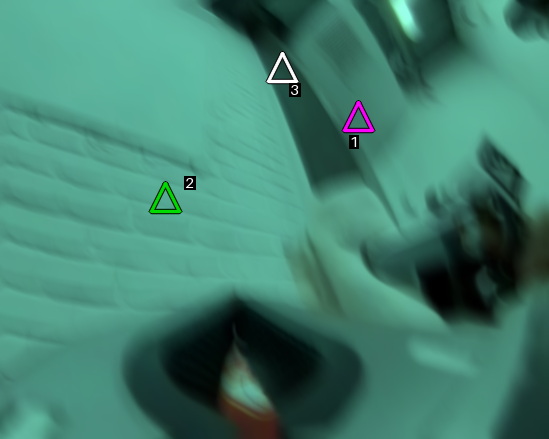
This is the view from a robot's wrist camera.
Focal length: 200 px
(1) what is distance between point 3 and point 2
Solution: ~122.5 centimeters
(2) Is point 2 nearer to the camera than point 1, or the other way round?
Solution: point 2
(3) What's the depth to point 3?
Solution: ~107.6 centimeters
